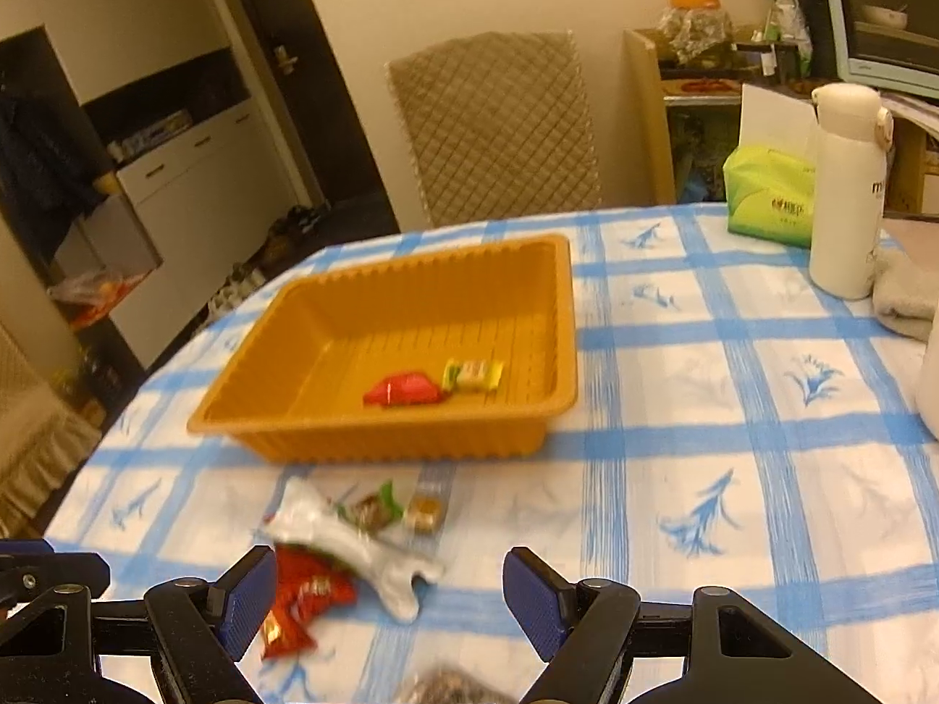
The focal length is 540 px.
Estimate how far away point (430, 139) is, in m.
1.107
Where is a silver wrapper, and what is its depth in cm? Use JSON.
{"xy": [334, 531], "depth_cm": 31.6}
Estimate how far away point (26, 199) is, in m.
1.730
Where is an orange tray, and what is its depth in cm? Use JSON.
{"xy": [562, 332], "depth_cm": 32.6}
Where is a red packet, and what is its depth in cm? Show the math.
Position in the image: (403, 388)
Edges: (369, 391), (441, 388)
Span in pixels = √((441 − 369)² + (391 − 388)²) = 72 px
Actual span ≈ 5.1 cm
Depth = focal length × actual span / span in pixels = 540 × 5.1 / 72 = 38.2 cm
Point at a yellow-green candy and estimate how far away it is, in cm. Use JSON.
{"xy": [472, 374], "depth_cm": 40.6}
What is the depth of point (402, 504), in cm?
35.4
